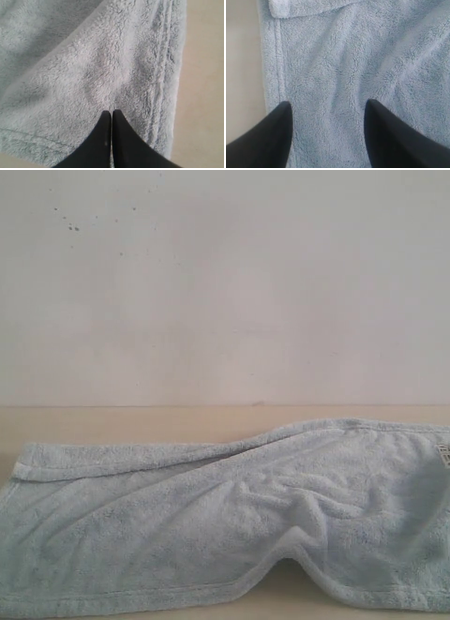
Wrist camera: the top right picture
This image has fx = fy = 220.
Input: Camera distance of the point at column 306, row 11 in millimeters? No need to be exact. Return JSON.
Output: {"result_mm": 247}
Input: What's the depth of the point at column 414, row 105 in this frame in millimeters? No need to be exact. Return JSON.
Output: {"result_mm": 261}
Input: quick q: the towel at pixel column 366, row 59 under 330 millimeters from the cam? Return JSON.
Output: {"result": true}
